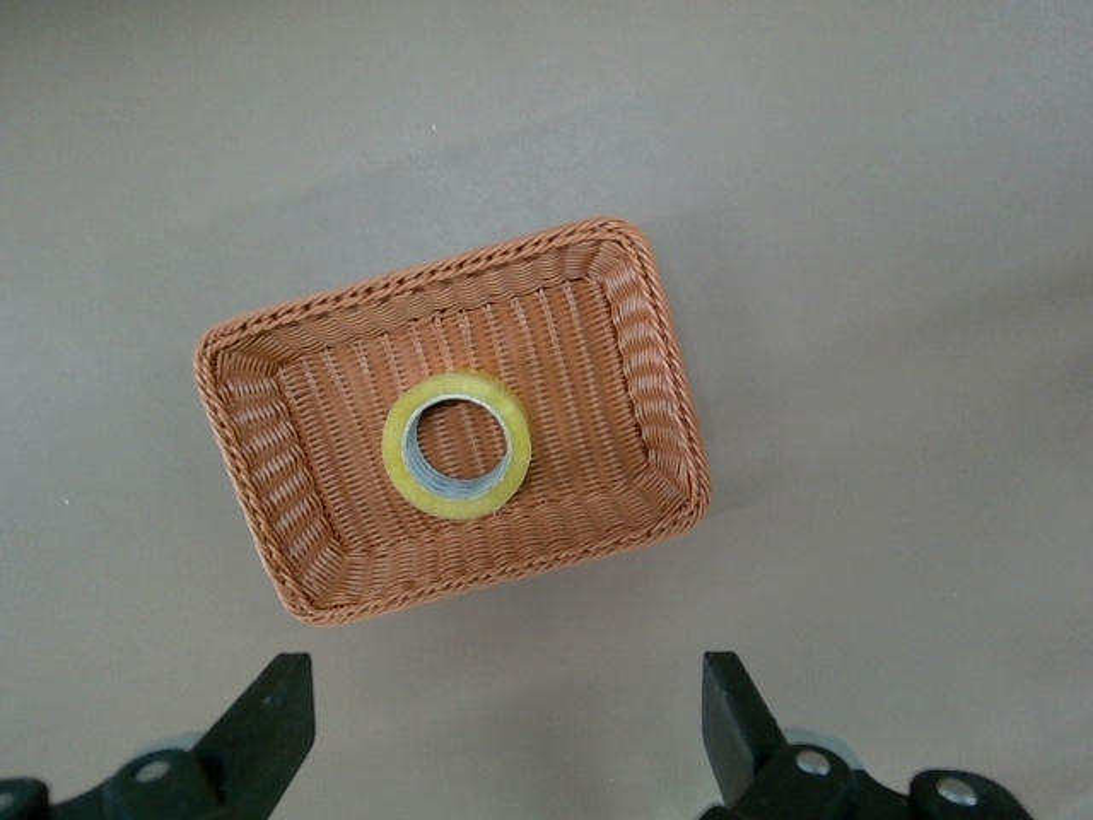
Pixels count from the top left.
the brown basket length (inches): 13.4
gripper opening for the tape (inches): 4.3
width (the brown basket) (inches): 9.4
